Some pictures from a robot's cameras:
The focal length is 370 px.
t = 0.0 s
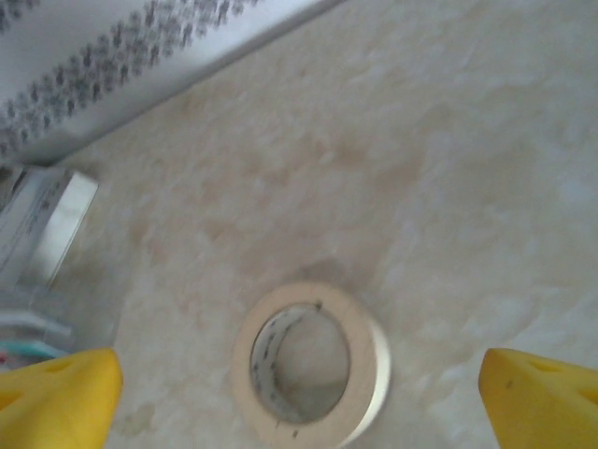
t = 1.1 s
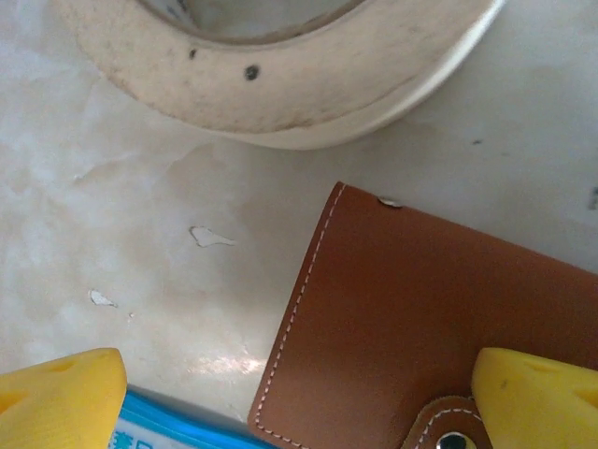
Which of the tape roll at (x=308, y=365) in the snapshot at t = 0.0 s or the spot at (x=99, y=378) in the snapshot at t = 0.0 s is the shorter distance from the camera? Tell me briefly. It looks like the spot at (x=99, y=378) in the snapshot at t = 0.0 s is nearer.
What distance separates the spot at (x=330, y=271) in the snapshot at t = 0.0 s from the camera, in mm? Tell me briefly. Approximately 315 mm.
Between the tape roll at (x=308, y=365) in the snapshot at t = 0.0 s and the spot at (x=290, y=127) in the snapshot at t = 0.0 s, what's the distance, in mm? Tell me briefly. Looks like 246 mm.
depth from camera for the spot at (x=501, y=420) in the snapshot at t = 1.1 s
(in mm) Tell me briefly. Maybe 82 mm.
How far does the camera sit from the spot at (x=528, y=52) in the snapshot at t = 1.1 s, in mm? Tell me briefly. Estimated at 95 mm.
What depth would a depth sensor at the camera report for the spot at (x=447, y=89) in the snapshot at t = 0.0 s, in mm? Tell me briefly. The depth is 330 mm.
